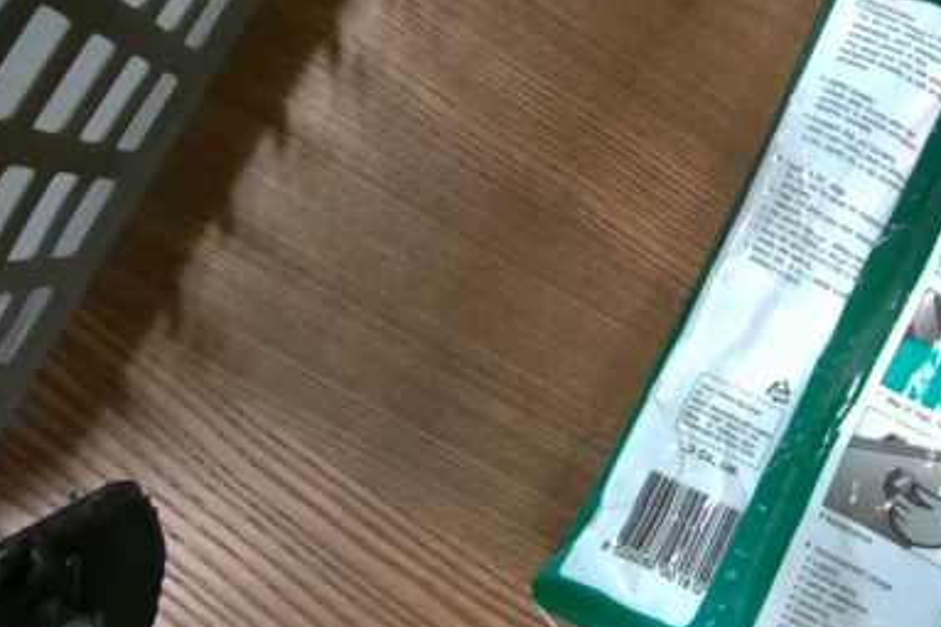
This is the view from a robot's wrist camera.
**Question:** Which way, left or right, is the wrong direction to pan the camera to centre the printed barcode?
**Answer:** left

**Question:** Relative to the green pack, is the camera's pointing error a leftward one?
**Answer:** yes

